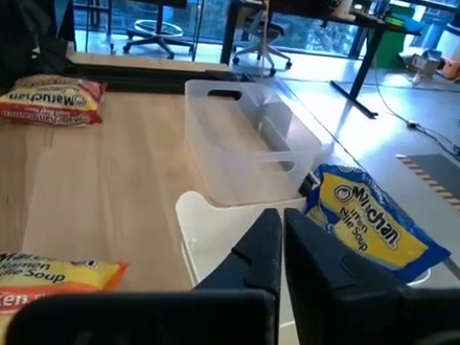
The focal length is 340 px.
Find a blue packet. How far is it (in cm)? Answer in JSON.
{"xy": [366, 221], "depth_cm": 29.9}
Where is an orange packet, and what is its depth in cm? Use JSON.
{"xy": [12, 278], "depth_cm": 23.6}
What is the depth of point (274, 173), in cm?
40.6
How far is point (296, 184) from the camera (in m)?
0.437
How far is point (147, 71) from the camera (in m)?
0.650
